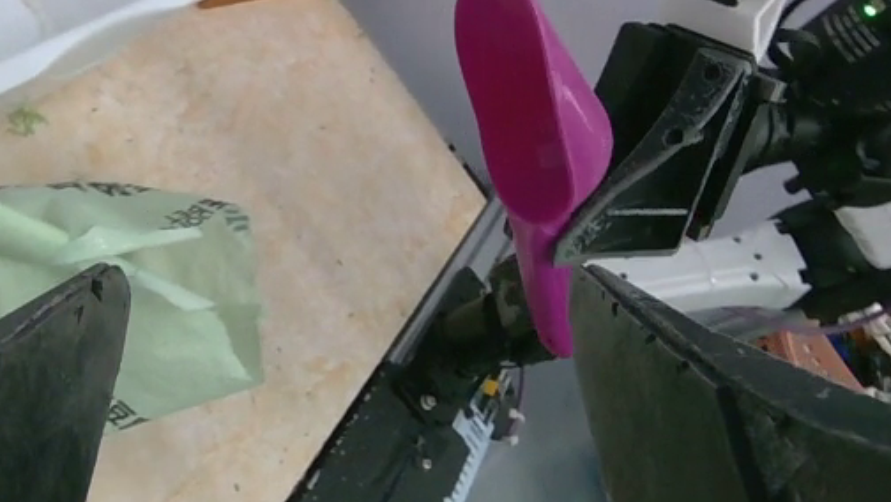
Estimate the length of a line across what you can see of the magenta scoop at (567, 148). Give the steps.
Physical span ≈ 5.5 cm
Edge pixels: (490, 171), (610, 136)
Span in the image = √((610 − 490)² + (171 − 136)²) = 125 px
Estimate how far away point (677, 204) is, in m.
0.369
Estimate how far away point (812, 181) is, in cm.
43.0
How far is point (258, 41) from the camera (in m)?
0.750
